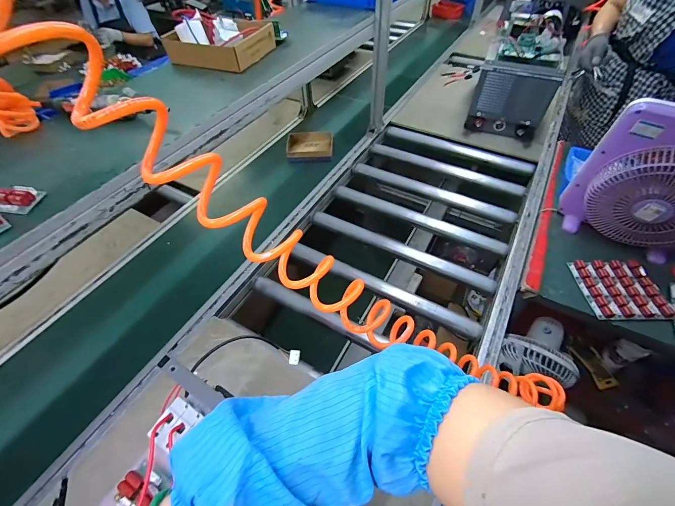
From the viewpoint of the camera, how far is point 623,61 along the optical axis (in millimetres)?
986

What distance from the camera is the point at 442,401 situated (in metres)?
0.224

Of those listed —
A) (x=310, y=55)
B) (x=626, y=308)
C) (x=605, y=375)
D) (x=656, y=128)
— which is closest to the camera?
(x=656, y=128)

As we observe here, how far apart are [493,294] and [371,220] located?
0.753 meters

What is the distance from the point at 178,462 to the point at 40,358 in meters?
0.828

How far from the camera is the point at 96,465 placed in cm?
60.0

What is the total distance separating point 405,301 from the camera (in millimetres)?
813

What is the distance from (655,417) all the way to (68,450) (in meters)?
1.497

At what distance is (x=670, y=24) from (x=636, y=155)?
0.503m

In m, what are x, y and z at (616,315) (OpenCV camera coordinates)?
(0.631, 0.141, 0.708)

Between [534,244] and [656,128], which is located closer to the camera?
[656,128]

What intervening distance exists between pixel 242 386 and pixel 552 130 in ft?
4.727

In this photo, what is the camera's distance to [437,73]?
1.348m

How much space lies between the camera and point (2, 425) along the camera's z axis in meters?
0.695

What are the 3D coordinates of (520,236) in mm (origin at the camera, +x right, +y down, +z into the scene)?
(537, -50, 916)

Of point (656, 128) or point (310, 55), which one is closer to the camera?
point (656, 128)

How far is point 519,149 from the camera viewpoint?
3.838 feet

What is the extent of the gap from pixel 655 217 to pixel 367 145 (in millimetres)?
862

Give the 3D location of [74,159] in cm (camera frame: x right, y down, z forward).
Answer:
(-43.9, -15.6, 52.1)

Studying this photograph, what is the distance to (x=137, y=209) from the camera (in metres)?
1.011

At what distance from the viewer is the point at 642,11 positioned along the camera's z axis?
91.1 cm

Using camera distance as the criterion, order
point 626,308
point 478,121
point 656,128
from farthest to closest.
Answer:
point 478,121 > point 626,308 > point 656,128

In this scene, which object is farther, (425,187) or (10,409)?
(425,187)
